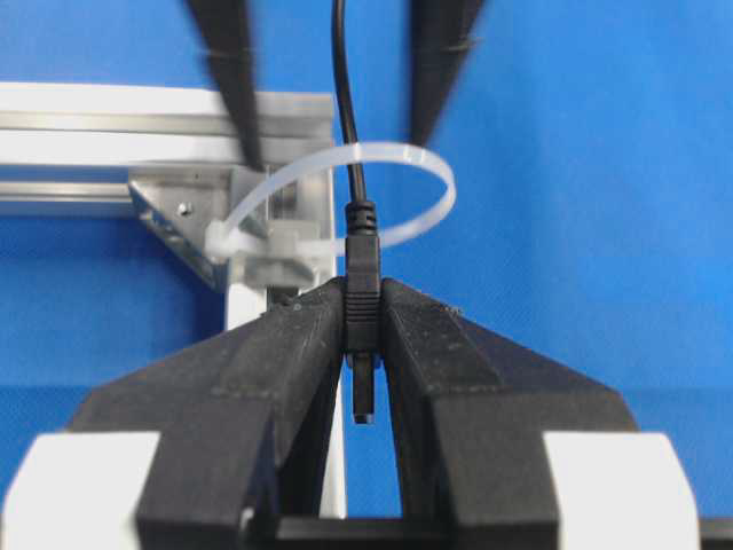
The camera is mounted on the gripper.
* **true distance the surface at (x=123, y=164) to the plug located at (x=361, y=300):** 10cm.
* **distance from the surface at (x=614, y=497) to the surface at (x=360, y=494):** 15cm.
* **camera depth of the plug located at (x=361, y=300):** 15cm.
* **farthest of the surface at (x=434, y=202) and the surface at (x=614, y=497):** The surface at (x=434, y=202).
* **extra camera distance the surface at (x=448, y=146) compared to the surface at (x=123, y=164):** 5cm.
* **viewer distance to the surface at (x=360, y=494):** 20cm.
